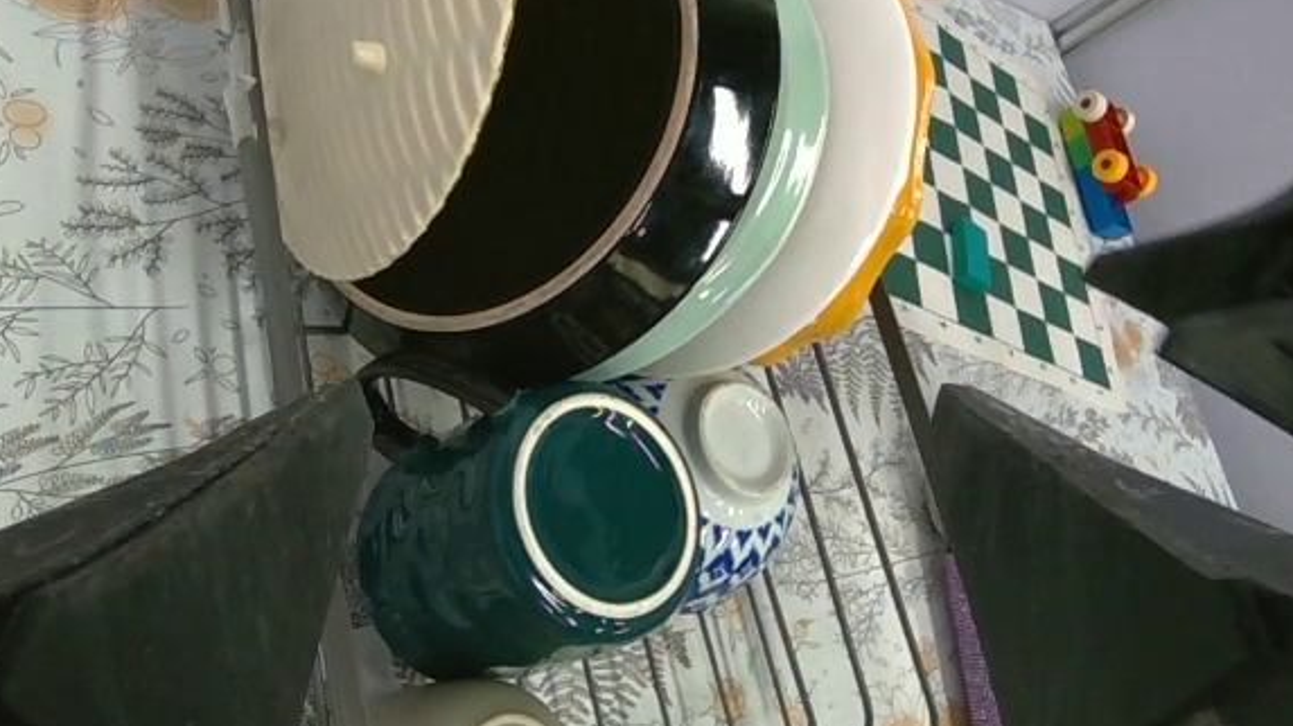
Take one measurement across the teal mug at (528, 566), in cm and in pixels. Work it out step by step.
True size ≈ 8.3 cm
Edge pixels: (528, 393), (528, 666)
Size in the image = 666 - 393 = 273 px
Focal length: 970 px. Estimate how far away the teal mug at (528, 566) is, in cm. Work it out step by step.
Distance from the camera = focal length · true size / size in the image = 970 · 8.3 / 273 = 29.5 cm
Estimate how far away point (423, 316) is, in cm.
31.7
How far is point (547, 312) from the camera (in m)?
0.302
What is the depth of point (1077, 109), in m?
0.879
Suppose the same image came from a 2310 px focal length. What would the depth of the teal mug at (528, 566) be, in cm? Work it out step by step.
Distance from the camera = focal length · true size / size in the image = 2310 · 8.3 / 273 = 70.2 cm
